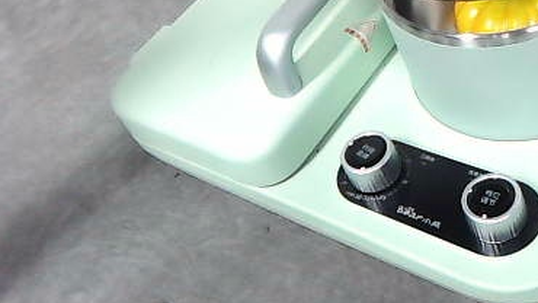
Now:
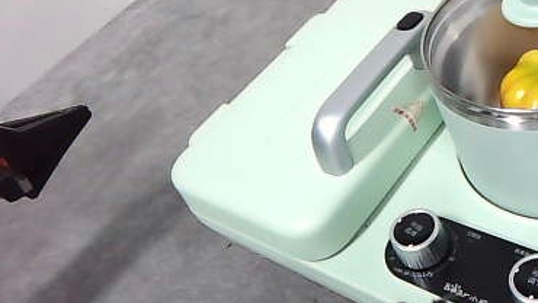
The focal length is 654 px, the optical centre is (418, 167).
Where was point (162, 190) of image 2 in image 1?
[104, 119]
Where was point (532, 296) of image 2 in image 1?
[485, 215]
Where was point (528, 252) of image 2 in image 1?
[481, 173]
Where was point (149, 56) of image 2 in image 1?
out of view
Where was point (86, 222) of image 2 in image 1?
[25, 153]
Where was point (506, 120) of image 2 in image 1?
[459, 34]
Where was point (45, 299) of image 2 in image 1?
out of view
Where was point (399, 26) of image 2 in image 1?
out of view
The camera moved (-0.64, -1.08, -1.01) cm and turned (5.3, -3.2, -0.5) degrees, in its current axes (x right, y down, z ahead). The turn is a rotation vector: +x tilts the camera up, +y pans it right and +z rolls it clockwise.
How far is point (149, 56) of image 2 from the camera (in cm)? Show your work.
Match in image 1: out of view, so can't triangulate
Estimated depth ≈ 81.0 cm
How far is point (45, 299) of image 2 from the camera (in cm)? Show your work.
Match in image 1: out of view, so can't triangulate
Estimated depth ≈ 57.0 cm
